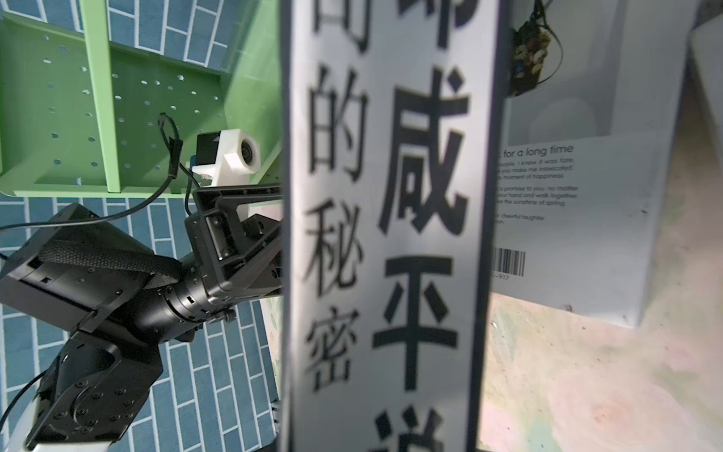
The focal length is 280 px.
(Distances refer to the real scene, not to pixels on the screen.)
Distance, point (157, 274) to point (215, 139)? Roughly is fine.
=> 4 inches
Find the distance between point (679, 204) and the camera. Roughly is fine.
=> 7 inches
Estimate depth: point (215, 139). Roughly is fine.
=> 10 inches
Which is farther away in this picture, point (162, 3) or point (101, 5)?
=> point (162, 3)
